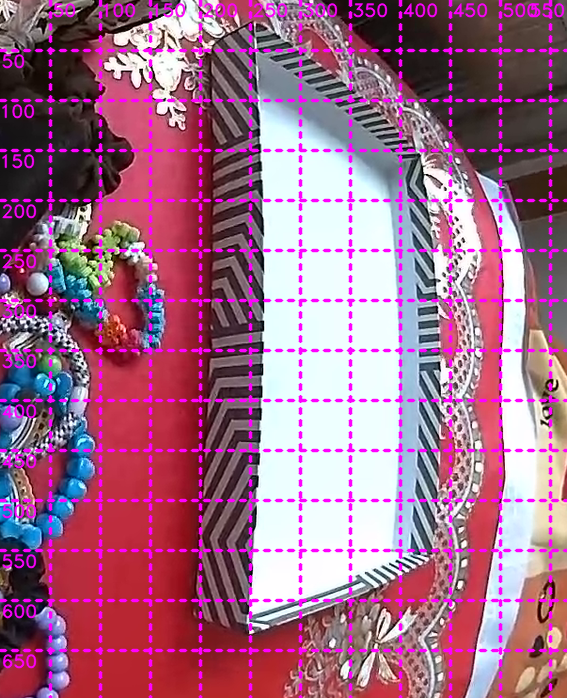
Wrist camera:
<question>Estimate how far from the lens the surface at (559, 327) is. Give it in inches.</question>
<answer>around 34.5 in</answer>
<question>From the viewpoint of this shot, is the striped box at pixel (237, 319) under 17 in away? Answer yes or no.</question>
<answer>yes</answer>
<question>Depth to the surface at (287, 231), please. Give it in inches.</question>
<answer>around 14.2 in</answer>
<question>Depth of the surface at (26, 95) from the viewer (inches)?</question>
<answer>around 7.9 in</answer>
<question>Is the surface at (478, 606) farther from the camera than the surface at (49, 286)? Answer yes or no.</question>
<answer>yes</answer>
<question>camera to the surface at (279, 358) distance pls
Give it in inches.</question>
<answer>around 13.4 in</answer>
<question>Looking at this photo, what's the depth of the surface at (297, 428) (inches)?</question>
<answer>around 13.8 in</answer>
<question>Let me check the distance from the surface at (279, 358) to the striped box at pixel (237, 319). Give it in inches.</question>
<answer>around 2.6 in</answer>
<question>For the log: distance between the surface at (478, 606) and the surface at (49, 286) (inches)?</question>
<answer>around 19.1 in</answer>
